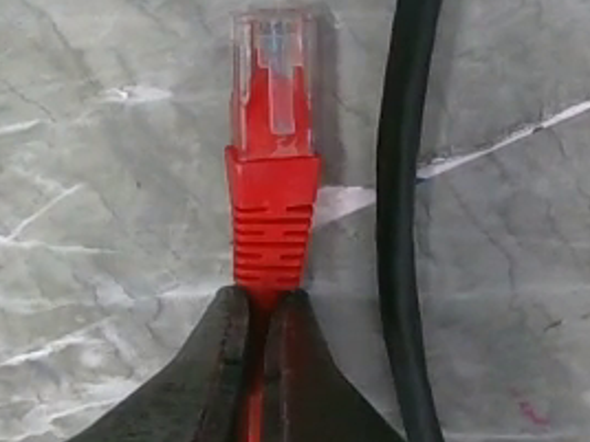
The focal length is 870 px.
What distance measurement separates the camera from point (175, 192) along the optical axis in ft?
0.476

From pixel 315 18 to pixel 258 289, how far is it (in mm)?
43

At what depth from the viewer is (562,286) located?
0.143 m

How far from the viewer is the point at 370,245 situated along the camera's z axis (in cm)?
14.4

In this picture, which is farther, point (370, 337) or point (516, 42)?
point (370, 337)

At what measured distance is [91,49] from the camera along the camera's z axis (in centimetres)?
13.6

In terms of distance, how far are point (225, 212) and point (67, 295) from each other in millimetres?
35

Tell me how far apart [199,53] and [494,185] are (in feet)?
0.166

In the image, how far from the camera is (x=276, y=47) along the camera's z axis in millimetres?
124

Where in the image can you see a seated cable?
[401, 122]

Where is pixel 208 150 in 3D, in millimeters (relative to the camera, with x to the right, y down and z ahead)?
(-14, -11, 141)

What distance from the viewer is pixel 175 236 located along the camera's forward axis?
0.488 feet

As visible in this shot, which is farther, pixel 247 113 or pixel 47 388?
pixel 47 388

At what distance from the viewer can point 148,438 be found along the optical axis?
8.2cm

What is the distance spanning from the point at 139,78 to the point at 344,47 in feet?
0.108

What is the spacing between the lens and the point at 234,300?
132 mm

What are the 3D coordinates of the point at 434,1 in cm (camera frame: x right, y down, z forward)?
(1.9, -3.0, 11.7)

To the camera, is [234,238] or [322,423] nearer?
[322,423]
